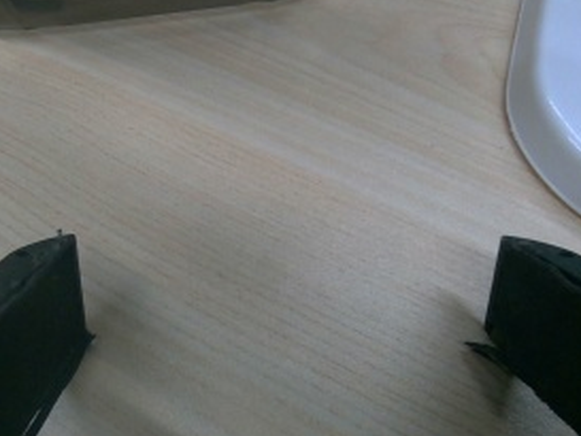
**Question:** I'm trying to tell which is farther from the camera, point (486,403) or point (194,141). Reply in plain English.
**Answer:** Looking at point (486,403) and point (194,141), the one further back is point (194,141).

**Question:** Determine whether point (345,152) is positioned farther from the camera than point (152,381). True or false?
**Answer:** true

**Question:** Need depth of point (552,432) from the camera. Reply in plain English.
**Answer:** Seen from the camera, point (552,432) lies at a depth of 9.6 cm.

